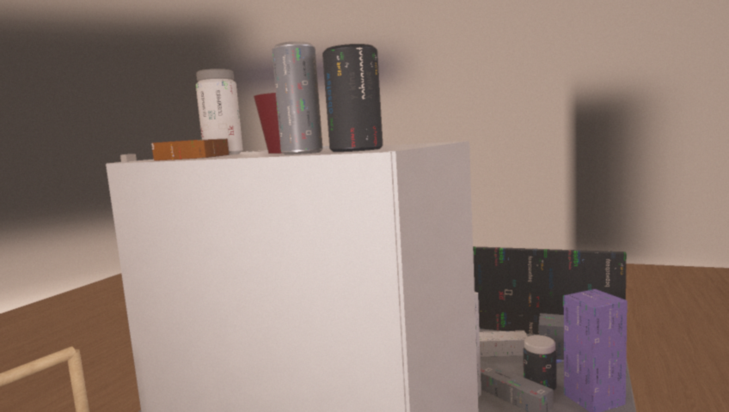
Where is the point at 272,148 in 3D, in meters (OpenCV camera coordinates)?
(-0.131, -0.083, 0.695)

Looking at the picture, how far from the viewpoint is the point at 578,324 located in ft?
2.79

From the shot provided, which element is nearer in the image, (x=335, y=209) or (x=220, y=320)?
(x=335, y=209)

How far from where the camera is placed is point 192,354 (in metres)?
0.70

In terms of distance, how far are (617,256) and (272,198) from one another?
36.55 inches

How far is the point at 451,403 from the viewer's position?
0.64 meters

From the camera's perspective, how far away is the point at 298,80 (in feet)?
1.91

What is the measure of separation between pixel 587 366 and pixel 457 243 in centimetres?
39.7

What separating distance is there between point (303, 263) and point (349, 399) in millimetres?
167

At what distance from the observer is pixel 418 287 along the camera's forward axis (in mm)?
542

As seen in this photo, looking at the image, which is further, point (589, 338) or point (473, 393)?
point (589, 338)

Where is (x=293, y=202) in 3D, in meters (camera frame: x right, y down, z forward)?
(-0.082, -0.003, 0.561)

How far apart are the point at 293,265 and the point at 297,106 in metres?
0.19

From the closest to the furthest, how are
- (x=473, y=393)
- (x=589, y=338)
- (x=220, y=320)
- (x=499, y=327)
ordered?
(x=220, y=320) → (x=473, y=393) → (x=589, y=338) → (x=499, y=327)

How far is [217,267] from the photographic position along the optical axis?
64.4 cm

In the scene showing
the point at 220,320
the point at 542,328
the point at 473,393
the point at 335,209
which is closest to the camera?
the point at 335,209

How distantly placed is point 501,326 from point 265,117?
91.4cm

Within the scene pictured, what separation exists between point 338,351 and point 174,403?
1.131ft

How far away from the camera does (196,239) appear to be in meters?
0.66

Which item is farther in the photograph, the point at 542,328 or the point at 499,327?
the point at 499,327

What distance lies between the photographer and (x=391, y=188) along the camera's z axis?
49.3cm

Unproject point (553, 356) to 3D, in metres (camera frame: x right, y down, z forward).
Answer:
(0.350, 0.280, 0.904)

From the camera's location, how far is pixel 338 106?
565 mm
